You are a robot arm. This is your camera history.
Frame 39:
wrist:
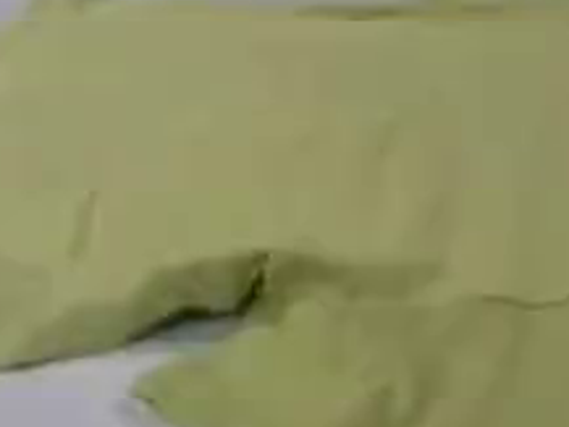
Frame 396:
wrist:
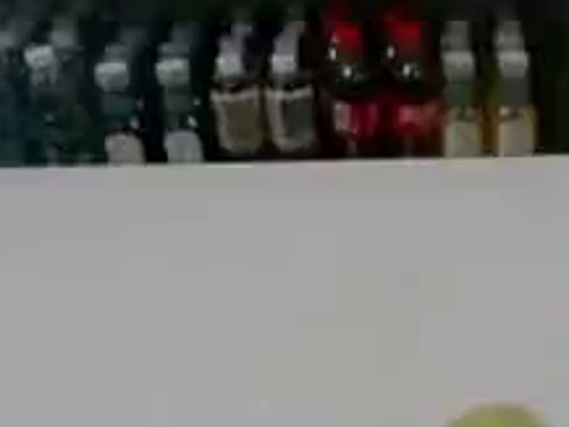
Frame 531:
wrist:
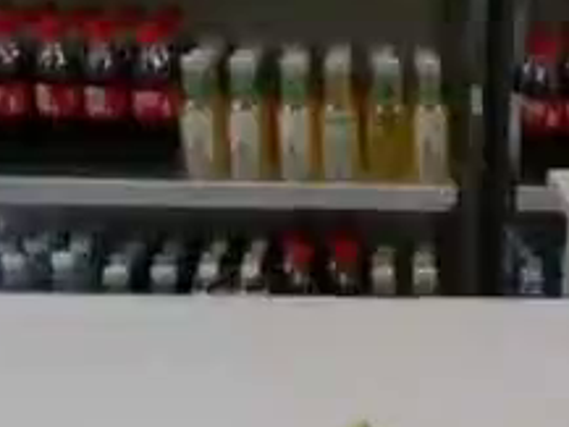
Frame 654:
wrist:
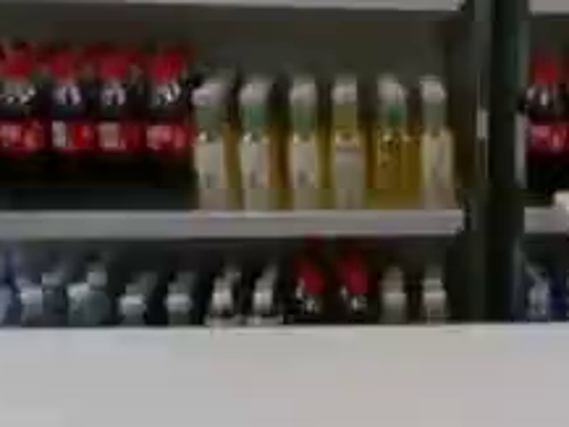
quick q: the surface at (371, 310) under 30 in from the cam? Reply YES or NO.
NO.
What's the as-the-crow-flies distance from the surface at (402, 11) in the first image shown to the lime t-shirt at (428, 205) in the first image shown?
About 10.9 in.
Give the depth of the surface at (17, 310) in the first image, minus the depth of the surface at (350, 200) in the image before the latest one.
-42.5 in.
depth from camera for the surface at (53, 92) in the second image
About 46.1 in.
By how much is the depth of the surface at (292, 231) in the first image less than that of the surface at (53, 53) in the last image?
49.8 in.
